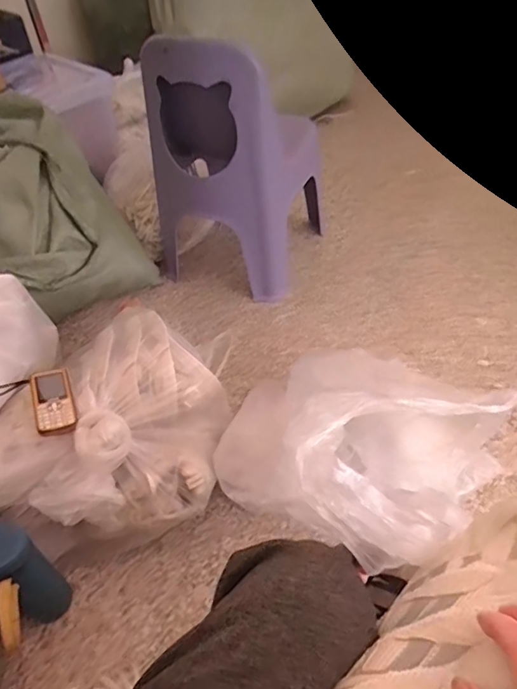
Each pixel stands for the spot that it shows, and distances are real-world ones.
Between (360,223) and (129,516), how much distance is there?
1.057 metres

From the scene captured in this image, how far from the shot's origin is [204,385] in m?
0.817

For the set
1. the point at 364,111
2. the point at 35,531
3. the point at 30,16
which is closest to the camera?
the point at 35,531

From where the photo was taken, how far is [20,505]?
72.4 cm

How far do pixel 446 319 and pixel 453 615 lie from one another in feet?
2.981

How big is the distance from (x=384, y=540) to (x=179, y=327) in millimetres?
860

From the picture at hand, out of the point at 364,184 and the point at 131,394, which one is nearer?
the point at 131,394

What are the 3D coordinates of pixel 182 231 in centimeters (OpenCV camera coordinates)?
(-19.1, -28.5, 124.1)

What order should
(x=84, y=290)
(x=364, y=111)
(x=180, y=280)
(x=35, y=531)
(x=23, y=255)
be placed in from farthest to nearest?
(x=364, y=111) → (x=180, y=280) → (x=84, y=290) → (x=23, y=255) → (x=35, y=531)

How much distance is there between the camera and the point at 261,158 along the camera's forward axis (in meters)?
1.023

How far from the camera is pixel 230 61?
2.929 feet

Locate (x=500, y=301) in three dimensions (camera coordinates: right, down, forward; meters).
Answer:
(0.587, -0.106, 1.199)

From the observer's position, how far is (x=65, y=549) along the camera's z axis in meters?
0.812

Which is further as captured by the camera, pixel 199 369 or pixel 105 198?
pixel 105 198

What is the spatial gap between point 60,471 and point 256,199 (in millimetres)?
684

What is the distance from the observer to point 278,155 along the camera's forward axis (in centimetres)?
103.3

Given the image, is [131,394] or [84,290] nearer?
[131,394]

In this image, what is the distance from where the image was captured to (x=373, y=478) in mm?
658

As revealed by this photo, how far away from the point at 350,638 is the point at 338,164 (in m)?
1.558

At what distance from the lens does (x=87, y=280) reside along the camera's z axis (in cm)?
109.2

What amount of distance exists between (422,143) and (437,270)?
723 millimetres

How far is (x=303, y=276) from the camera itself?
1275 millimetres

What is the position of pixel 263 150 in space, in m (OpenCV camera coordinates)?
(0.011, -0.401, 1.016)
